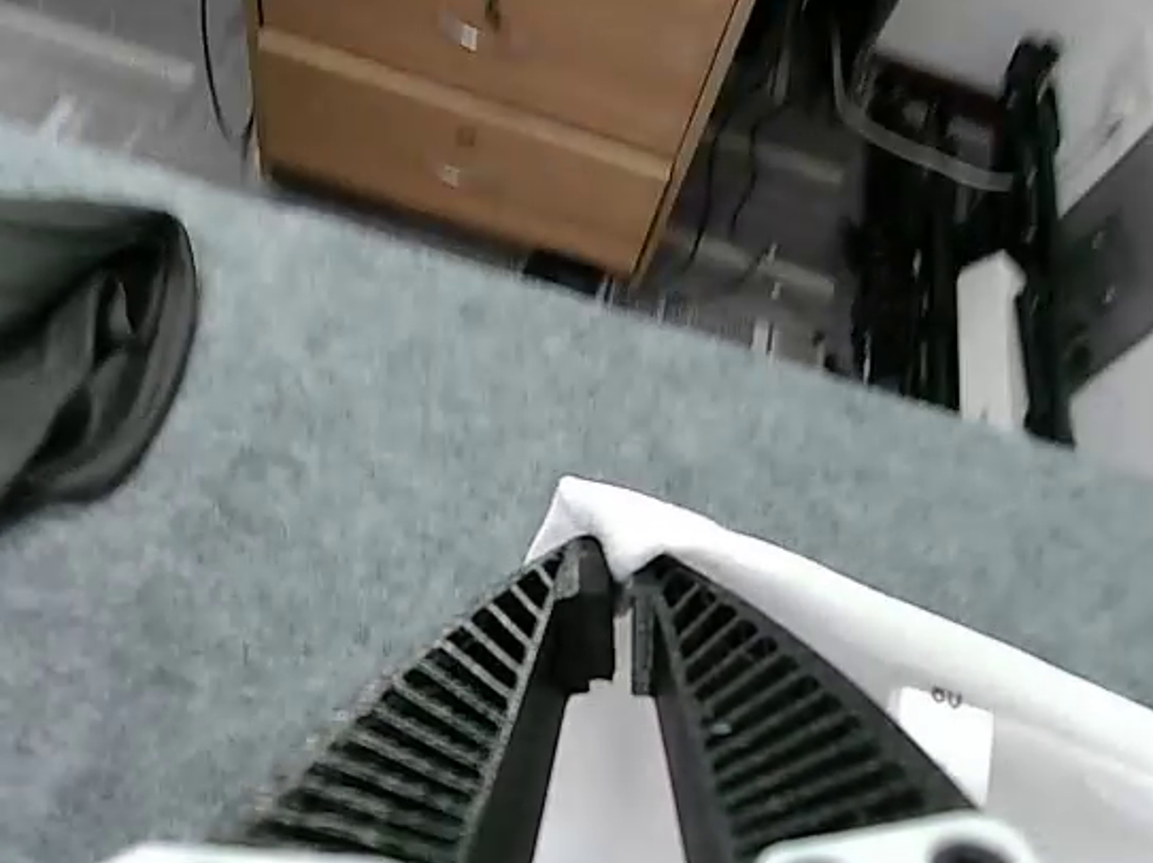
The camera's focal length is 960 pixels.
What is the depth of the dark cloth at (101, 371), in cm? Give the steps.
Real size ≈ 9.7 cm
Edges: (101, 202), (101, 496)
Apparent size = 496 - 202 = 294 px
Distance from the camera = focal length × real size / apparent size = 960 × 9.7 / 294 = 31.7 cm
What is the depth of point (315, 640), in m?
0.30
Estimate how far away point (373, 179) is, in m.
1.19
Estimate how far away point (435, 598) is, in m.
0.32
